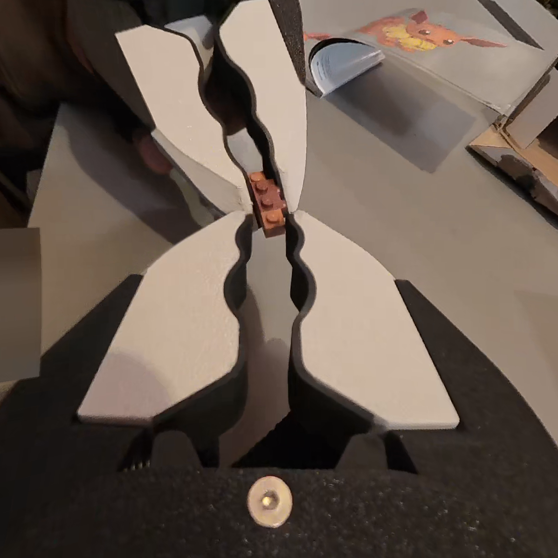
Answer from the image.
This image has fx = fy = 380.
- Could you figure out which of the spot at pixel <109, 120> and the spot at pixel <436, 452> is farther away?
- The spot at pixel <109, 120>.
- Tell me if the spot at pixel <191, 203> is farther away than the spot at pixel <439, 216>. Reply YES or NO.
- NO.
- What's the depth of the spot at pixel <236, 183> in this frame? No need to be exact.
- About 14 centimeters.
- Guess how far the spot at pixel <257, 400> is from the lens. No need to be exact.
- About 17 centimeters.
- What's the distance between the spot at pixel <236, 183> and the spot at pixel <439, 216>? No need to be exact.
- About 19 centimeters.
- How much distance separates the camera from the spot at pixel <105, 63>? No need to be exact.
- About 13 centimeters.
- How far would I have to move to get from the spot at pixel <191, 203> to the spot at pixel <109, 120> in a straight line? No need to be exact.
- About 8 centimeters.
